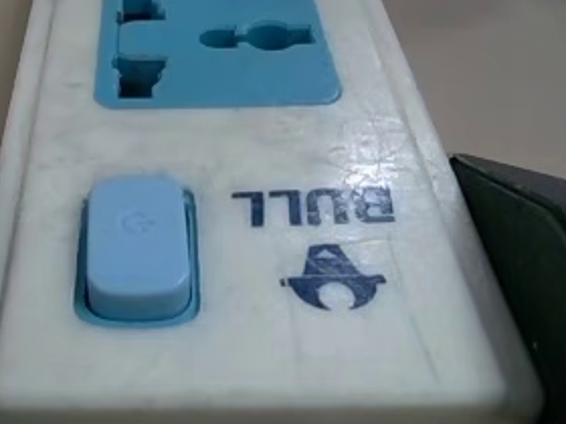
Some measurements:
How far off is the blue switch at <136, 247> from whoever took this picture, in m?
0.082 metres.
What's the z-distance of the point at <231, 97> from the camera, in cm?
10.7 centimetres.
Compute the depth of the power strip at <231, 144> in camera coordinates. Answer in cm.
10.0 centimetres.
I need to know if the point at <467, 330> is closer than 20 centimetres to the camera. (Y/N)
Y.
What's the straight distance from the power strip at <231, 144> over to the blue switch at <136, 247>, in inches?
0.9 inches.
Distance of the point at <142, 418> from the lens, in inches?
2.9 inches.
